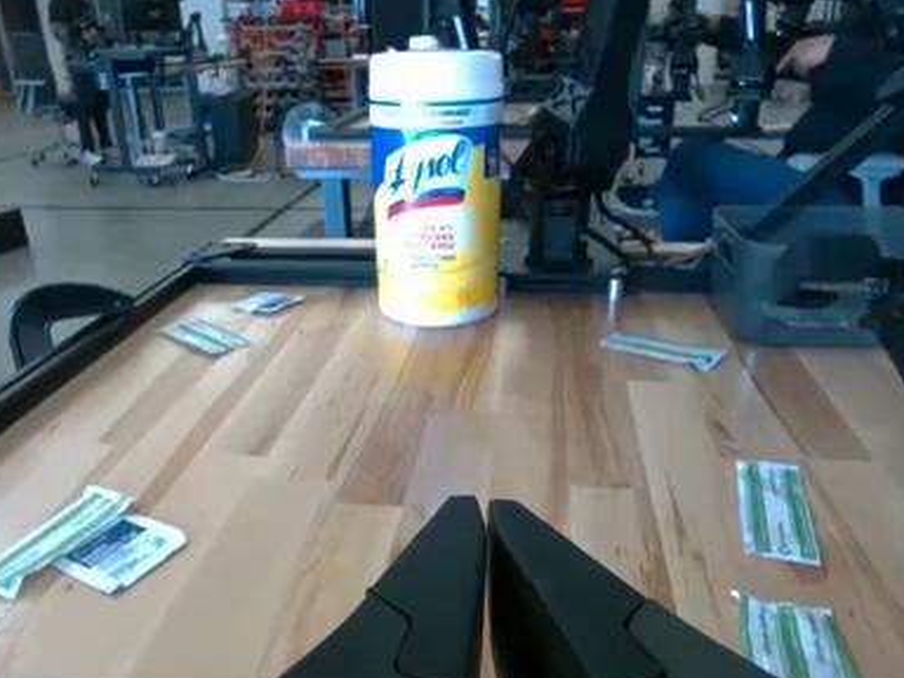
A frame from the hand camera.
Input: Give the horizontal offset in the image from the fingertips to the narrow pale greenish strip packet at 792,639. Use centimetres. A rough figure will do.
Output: 14 centimetres right, more or less.
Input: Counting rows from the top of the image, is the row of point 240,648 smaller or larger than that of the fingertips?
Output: The row number is larger for point 240,648.
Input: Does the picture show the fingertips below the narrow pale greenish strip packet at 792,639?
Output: No.
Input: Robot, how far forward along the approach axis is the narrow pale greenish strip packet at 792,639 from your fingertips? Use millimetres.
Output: 168 millimetres forward.
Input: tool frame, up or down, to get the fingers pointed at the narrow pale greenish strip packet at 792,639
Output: You'd move down.
